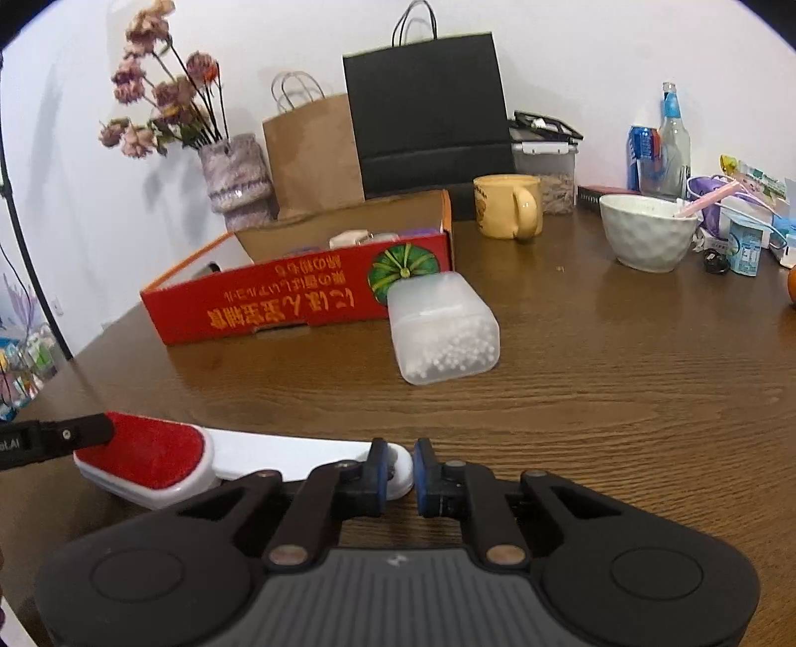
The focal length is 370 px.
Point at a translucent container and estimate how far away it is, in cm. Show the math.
Position in the image: (441, 329)
Edge pixels: (391, 337), (494, 315)
Size in the image = sqrt((494 - 391)^2 + (337 - 315)^2) = 105 px
Actual size: about 6.4 cm
Depth = focal length * actual size / size in the image = 370 * 6.4 / 105 = 22.6 cm
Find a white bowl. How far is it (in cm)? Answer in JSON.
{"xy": [647, 232], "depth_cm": 29.0}
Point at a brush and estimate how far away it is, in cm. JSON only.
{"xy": [149, 458], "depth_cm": 15.8}
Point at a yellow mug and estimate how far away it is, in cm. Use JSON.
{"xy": [508, 207], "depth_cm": 43.6}
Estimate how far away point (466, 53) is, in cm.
42.1
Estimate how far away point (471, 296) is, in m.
0.23
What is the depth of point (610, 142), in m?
0.53
